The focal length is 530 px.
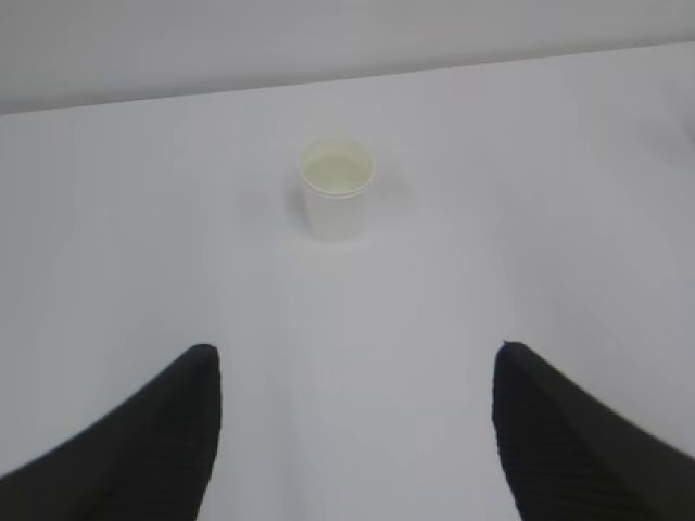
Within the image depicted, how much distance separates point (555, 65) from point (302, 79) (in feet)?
1.107

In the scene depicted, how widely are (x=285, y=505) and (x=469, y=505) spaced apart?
0.131 metres

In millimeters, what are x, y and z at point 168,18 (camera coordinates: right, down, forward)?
(-203, -254, 611)

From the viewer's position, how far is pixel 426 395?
431mm

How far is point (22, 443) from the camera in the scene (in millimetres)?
405

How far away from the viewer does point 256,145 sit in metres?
0.613

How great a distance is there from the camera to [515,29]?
0.718 m

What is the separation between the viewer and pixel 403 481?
391 millimetres

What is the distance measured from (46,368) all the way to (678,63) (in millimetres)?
817

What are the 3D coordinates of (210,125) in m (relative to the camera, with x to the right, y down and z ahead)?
(-0.163, -0.139, 0.634)

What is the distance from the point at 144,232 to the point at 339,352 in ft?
0.763

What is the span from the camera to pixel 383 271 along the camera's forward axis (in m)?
0.506

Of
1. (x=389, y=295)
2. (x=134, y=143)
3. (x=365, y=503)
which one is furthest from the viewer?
(x=134, y=143)

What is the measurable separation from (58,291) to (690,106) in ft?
2.420

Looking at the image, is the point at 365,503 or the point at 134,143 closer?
the point at 365,503

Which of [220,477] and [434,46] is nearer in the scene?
[220,477]

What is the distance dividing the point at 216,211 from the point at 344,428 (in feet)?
0.849

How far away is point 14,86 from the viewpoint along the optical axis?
2.119 feet

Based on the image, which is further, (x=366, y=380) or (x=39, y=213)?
(x=39, y=213)

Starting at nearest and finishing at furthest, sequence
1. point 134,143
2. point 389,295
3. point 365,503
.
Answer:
point 365,503, point 389,295, point 134,143

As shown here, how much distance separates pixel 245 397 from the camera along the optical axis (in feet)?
1.403

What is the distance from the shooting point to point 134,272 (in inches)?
19.72

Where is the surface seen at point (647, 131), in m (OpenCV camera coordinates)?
(0.353, -0.130, 0.634)
